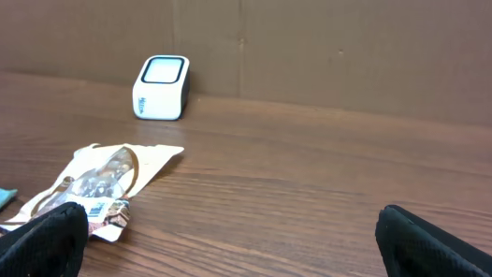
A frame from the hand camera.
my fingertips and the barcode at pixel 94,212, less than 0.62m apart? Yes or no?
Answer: Yes.
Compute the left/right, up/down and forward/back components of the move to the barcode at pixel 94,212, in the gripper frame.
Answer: Left by 0.140m / down by 0.149m / forward by 0.157m.
